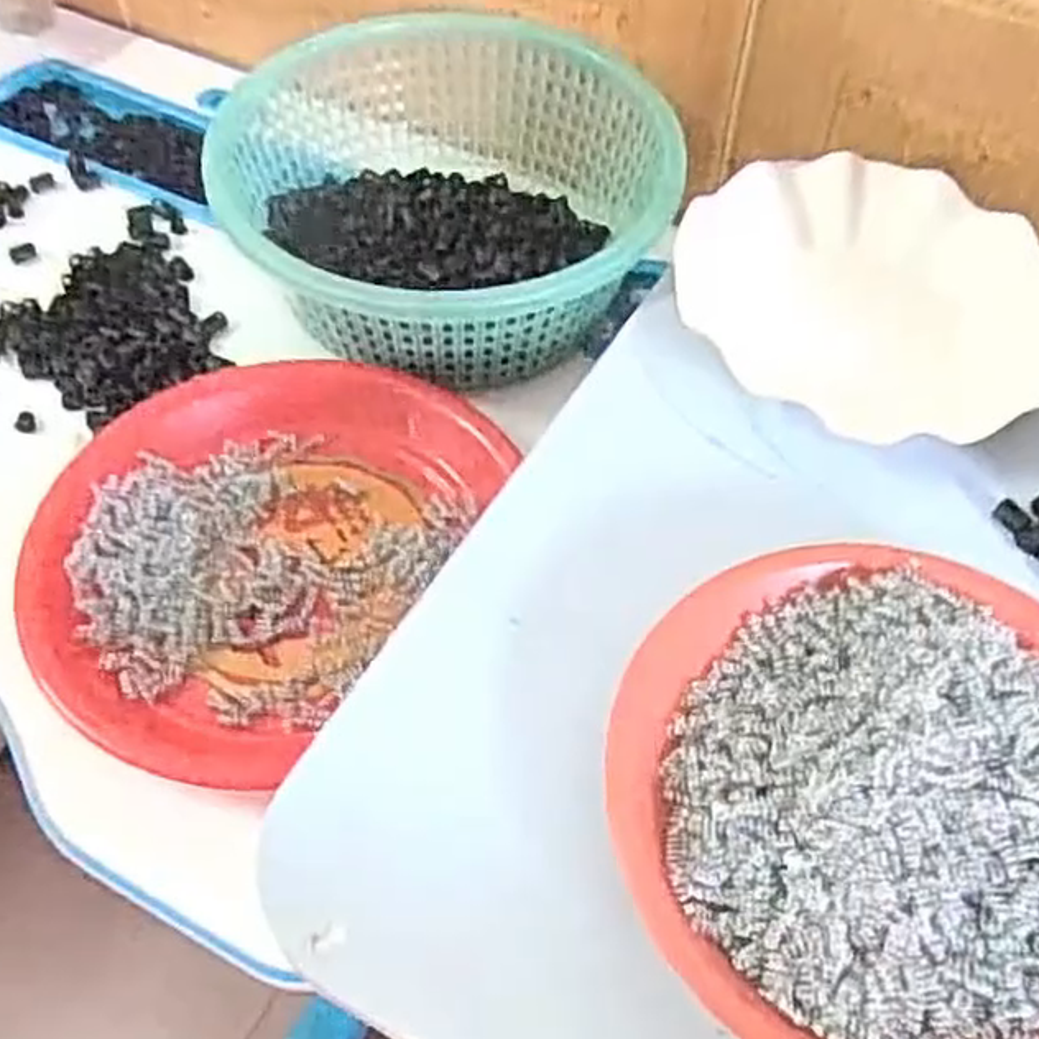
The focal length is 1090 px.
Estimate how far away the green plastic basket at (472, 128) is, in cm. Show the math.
Edge pixels: (204, 191), (685, 191)
True size ≈ 26.2 cm
Size in pixels = 685 − 204 = 481 px
Distance = focal length × true size / size in pixels = 1090 × 26.2 / 481 = 59.4 cm
